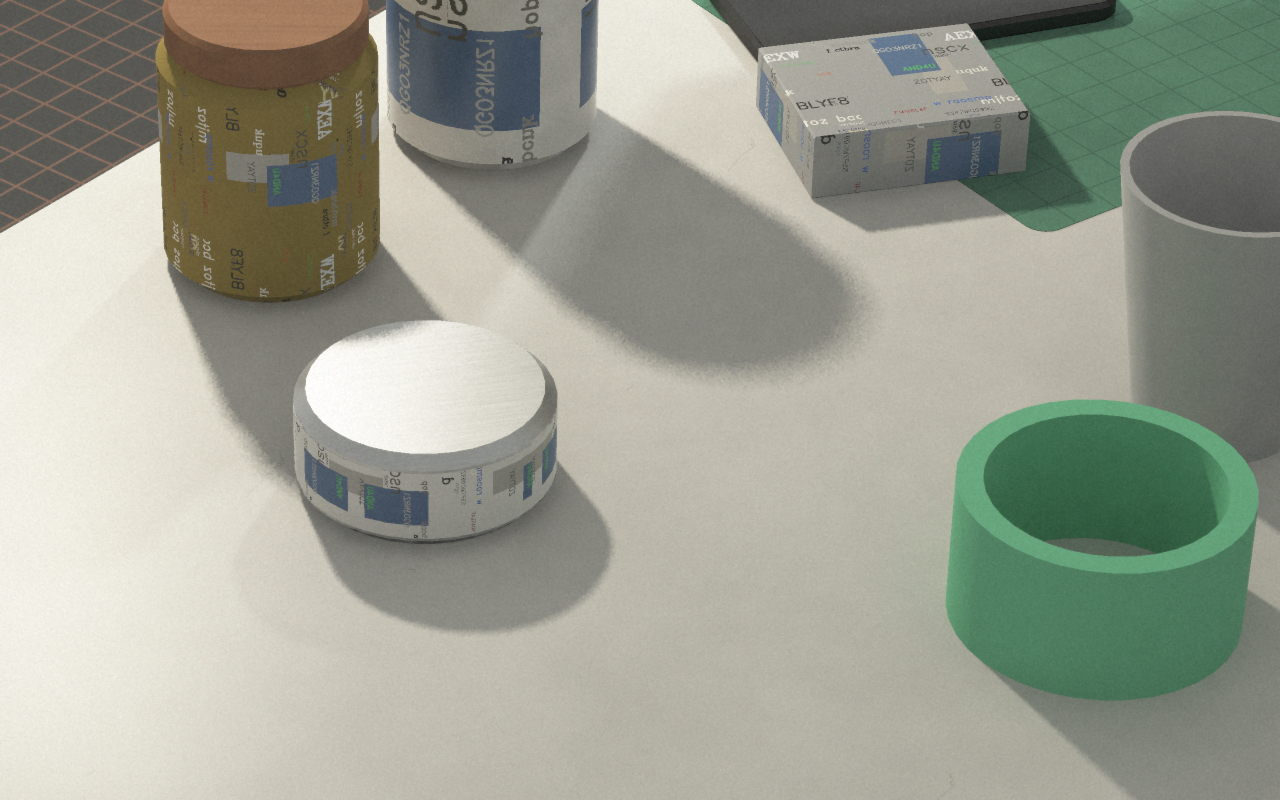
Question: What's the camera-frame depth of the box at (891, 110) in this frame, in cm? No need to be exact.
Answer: ~155 centimeters.

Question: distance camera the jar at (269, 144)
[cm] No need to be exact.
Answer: ~144 centimeters.

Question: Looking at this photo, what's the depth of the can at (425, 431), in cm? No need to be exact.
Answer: ~136 centimeters.

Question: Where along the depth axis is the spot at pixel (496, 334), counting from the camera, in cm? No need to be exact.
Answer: ~140 centimeters.

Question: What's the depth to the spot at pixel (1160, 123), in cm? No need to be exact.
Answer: ~141 centimeters.

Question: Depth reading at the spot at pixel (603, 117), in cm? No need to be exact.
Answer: ~159 centimeters.

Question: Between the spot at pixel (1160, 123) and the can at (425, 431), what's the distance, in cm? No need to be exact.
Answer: ~26 centimeters.

